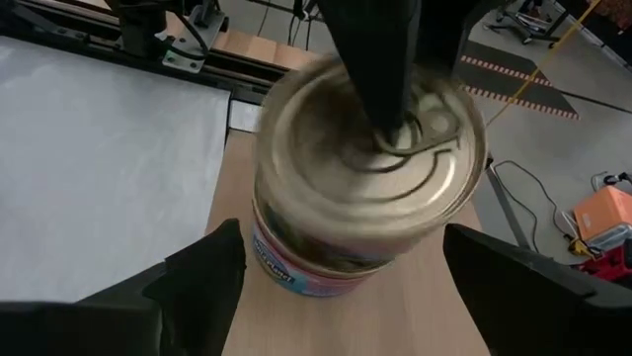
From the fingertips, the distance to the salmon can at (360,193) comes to 1.7 centimeters.
